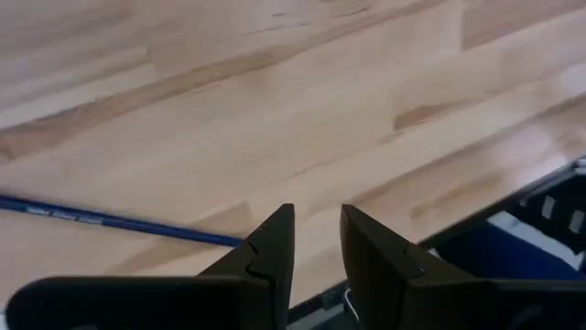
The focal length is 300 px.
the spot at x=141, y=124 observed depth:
16.4 centimeters.
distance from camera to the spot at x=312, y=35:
17.9 centimeters.
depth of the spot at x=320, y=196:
23.7 centimeters.
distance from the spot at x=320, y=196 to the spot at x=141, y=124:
13.6 centimeters.
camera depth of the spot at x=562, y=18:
25.7 centimeters.
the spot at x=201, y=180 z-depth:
19.2 centimeters.
